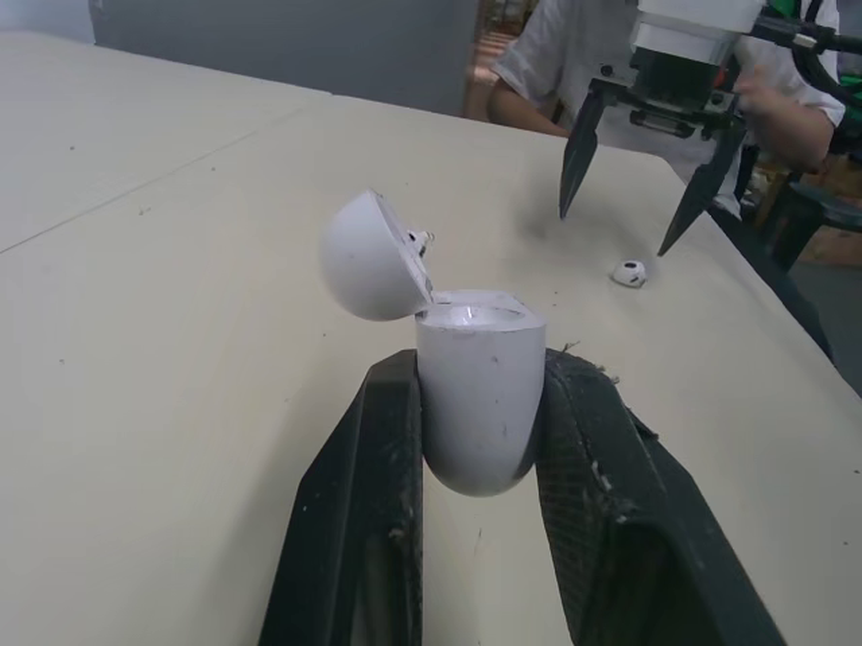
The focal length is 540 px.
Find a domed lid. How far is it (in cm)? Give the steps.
Pixel: (373, 253)
Edge pixels: (327, 223), (426, 304)
Size in the image = √((426 − 327)² + (304 − 223)²) = 128 px
Real size ≈ 1.9 cm
Depth = focal length × real size / size in the image = 540 × 1.9 / 128 = 8.0 cm
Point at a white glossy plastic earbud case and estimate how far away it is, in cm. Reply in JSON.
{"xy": [477, 389], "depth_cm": 7.4}
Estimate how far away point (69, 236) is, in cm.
26.9
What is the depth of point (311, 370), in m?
0.213
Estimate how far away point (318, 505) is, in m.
0.063
